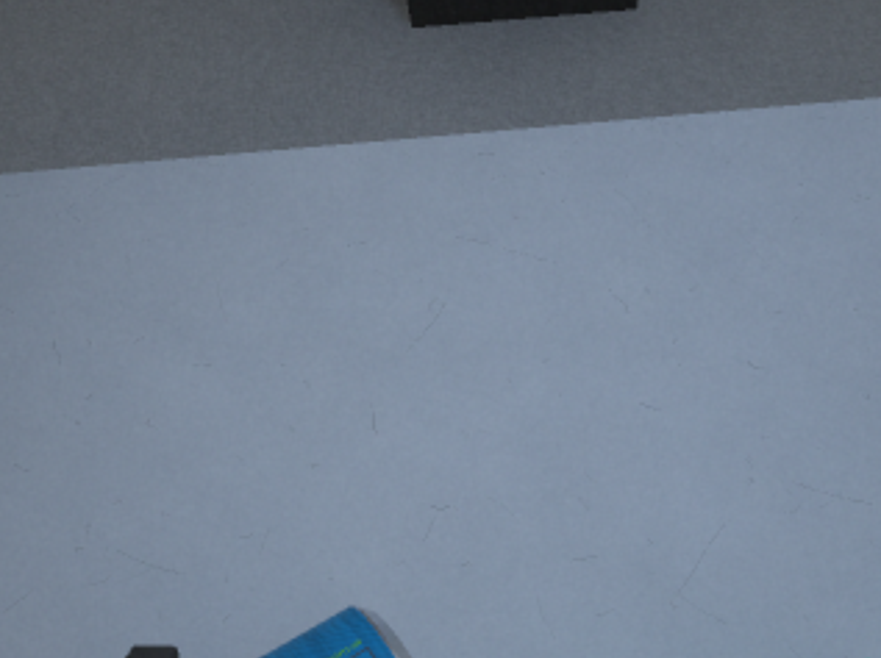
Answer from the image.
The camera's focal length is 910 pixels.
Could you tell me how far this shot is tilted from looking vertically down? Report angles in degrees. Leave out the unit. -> 45
